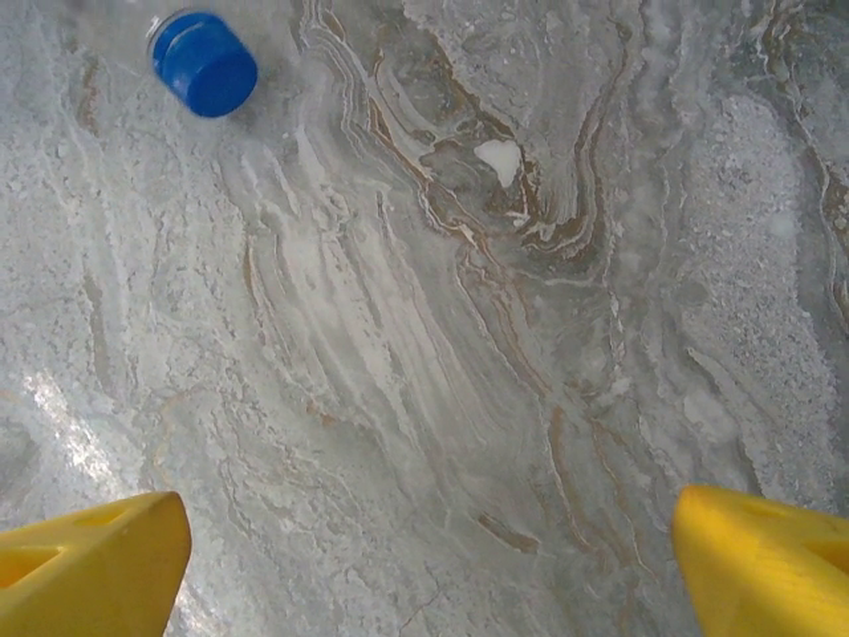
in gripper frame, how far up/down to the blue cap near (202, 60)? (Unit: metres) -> up 0.077 metres
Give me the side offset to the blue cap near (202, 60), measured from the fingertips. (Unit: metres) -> left 0.081 metres
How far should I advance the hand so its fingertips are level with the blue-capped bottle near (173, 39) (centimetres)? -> roughly 14.6 centimetres
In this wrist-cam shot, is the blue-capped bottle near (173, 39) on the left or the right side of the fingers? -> left
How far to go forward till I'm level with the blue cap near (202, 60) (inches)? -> roughly 5.4 inches
